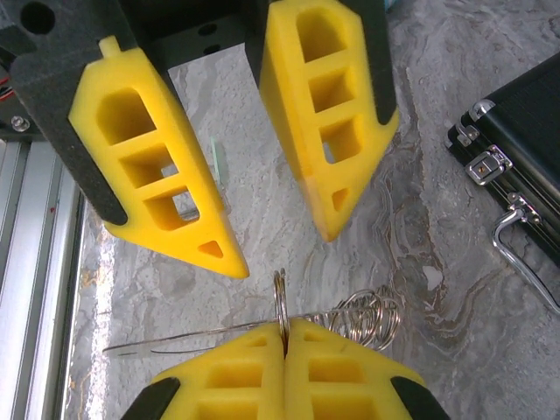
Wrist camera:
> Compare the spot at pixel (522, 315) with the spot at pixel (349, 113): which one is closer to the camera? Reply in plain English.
Checking the spot at pixel (522, 315) against the spot at pixel (349, 113), the one with less depth is the spot at pixel (349, 113).
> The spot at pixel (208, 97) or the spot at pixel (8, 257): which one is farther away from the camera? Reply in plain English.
Of the spot at pixel (208, 97) and the spot at pixel (8, 257), the one with the larger depth is the spot at pixel (208, 97).
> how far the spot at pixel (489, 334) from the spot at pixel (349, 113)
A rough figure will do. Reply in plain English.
Measured in 3D, the distance from the spot at pixel (489, 334) to the spot at pixel (349, 113) is 11 in.
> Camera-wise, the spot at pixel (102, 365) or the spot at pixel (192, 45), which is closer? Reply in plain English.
Between the spot at pixel (102, 365) and the spot at pixel (192, 45), the one closer to the camera is the spot at pixel (192, 45).
